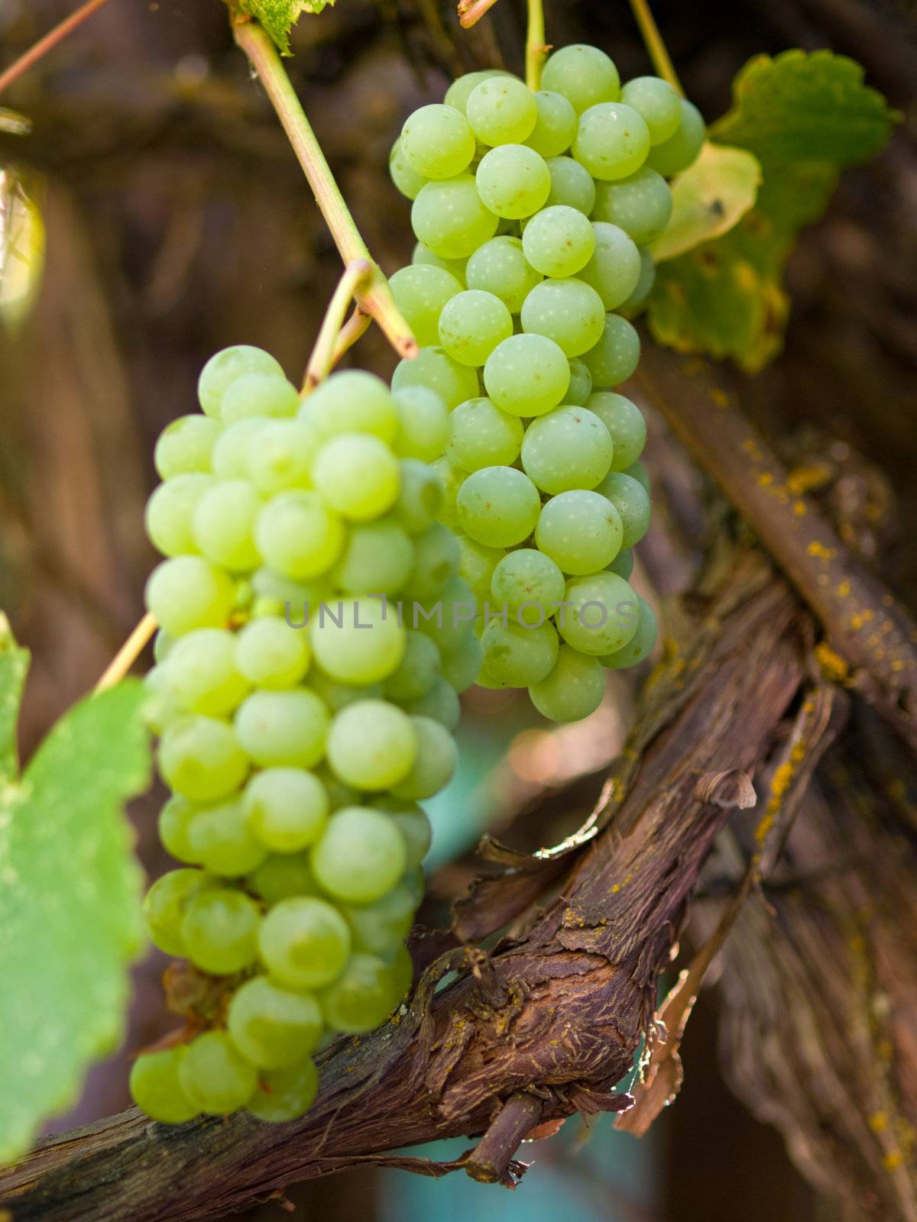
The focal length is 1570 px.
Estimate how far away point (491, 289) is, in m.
0.293
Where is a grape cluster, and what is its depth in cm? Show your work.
Position in the image: (296, 719)
Edge pixels: (266, 1116), (333, 376)
Size in pixels = sqrt((333 - 266)^2 + (1116 - 376)^2) = 743 px
Real size: about 11.5 cm
Depth = focal length * real size / size in pixels = 1570 * 11.5 / 743 = 24.3 cm
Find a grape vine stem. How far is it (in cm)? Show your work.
Position in the image: (323, 183)
Edge pixels: (242, 17), (409, 357)
Size in pixels = sqrt((409 - 242)^2 + (357 - 17)^2) = 379 px
Real size: about 6.9 cm
Depth = focal length * real size / size in pixels = 1570 * 6.9 / 379 = 28.6 cm
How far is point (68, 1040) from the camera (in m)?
0.225
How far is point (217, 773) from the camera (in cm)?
23.9
